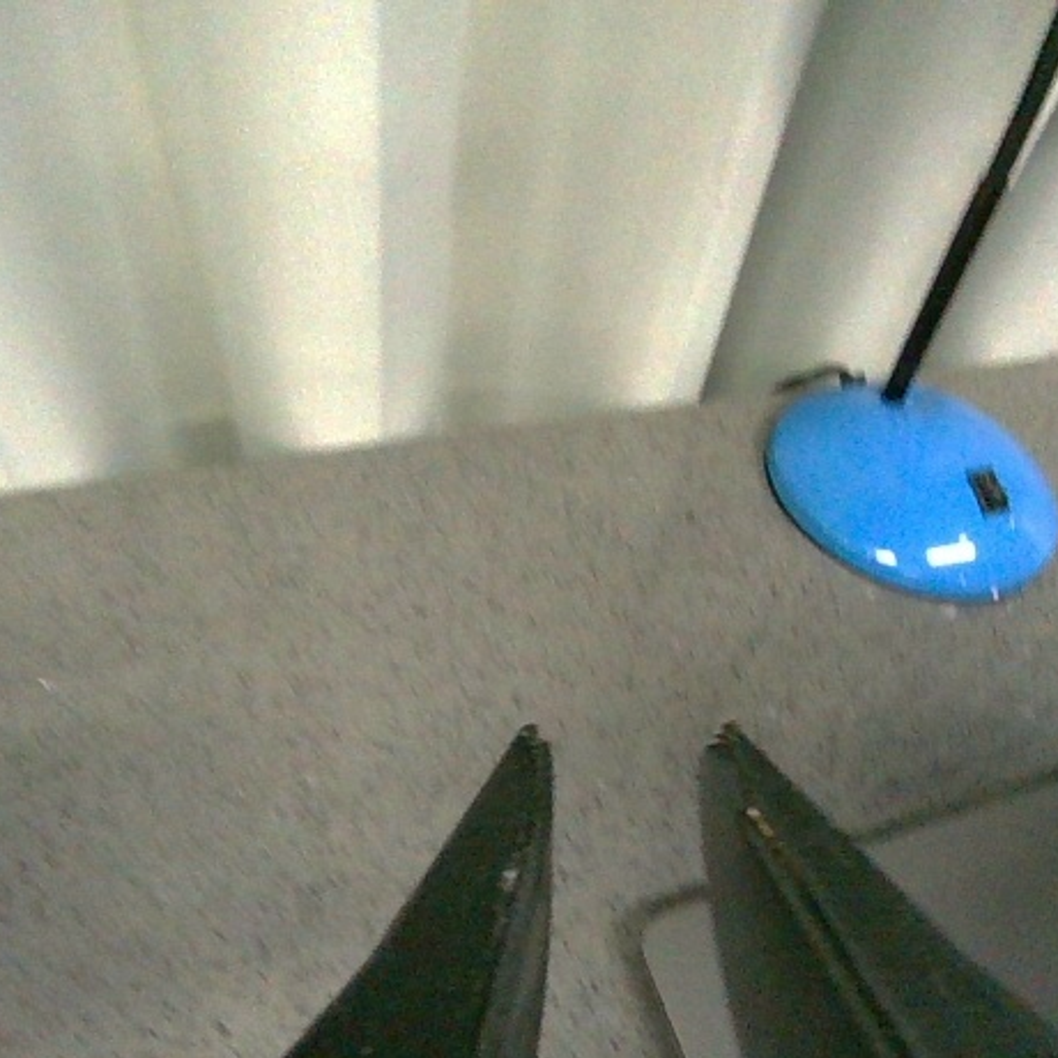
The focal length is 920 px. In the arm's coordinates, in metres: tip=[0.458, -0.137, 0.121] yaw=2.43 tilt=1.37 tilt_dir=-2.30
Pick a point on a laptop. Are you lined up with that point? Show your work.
Laptop: at (1043, 923)
Spot straight below the gripper: below the picture
Error right in the picture ~ 0.174 m
Error up in the picture ~ 0.081 m
Picture right, in the arm's axes = (cos(yaw), sin(yaw)) = (cos(2.43), sin(2.43)) = (-0.757, 0.653)
Picture up, in the arm's axes = (-sin(yaw), cos(yaw)) = (-0.653, -0.757)
Move = error right * picture right + error up * picture up = 0.174 * (-0.757, 0.653) + 0.081 * (-0.653, -0.757) = (-0.185, 0.052) m
Target = tip + move = (0.458, -0.137) + (-0.185, 0.052) = (0.273, -0.085) m
Length of the move = sqrt((-0.185)**2 + 0.052**2) = 0.192 m
Lined up (within 0.02 m)? 0.192 >= 0.02, so no
